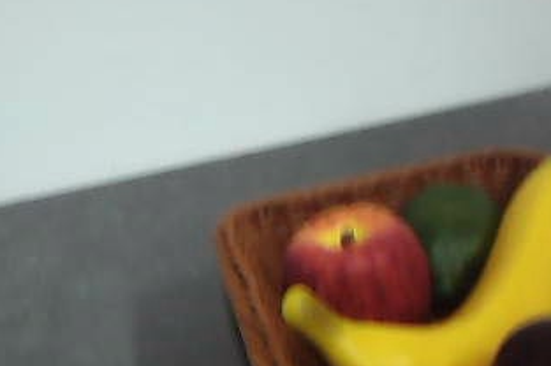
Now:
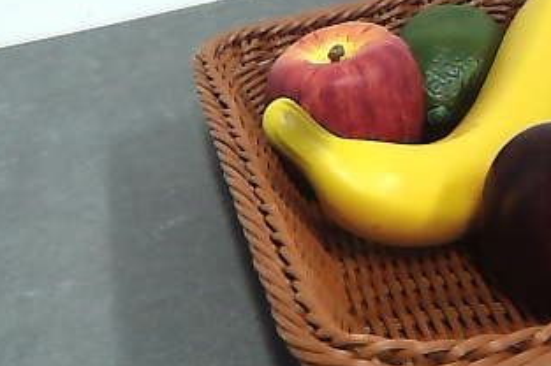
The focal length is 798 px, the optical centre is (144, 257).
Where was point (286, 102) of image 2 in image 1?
[302, 289]
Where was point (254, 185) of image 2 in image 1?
[274, 364]
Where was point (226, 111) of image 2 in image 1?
[245, 284]
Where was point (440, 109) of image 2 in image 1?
[446, 286]
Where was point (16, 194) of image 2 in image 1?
[47, 351]
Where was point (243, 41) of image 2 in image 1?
[261, 212]
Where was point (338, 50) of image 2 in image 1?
[349, 235]
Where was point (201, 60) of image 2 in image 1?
[221, 231]
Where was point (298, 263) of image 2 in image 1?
out of view
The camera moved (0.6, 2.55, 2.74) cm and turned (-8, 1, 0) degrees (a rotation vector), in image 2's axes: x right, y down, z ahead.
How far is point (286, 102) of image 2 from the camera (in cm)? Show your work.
Match in image 1: (302, 289)
Lens distortion: small
Without the rotation = (302, 289) rotated by (8, -1, 0) degrees = (288, 177)
Shift in y = 177 - 102 = 75 px
Pixels from centre = 177 - 257 = -80 px
Depth = (focal length * move down - pixels from centre * move ahead) / shift = (798 * 2.55 - (-80) * 2.74) / 75 = (2034.9 - (-219.2)) / 75 = 2254.1 / 75 = 30.1 cm
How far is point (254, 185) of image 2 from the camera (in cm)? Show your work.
Match in image 1: (274, 364)
Lens distortion: small
Without the rotation = (274, 364) rotated by (8, -1, 0) degrees = (259, 252)
Shift in y = 252 - 185 = 67 px
Pixels from centre = 252 - 257 = -5 px
Depth = (focal length * move down - pixels from centre * move ahead) / shift = (798 * 2.55 - (-5) * 2.74) / 67 = (2034.9 - (-13.7)) / 67 = 2048.6 / 67 = 30.6 cm
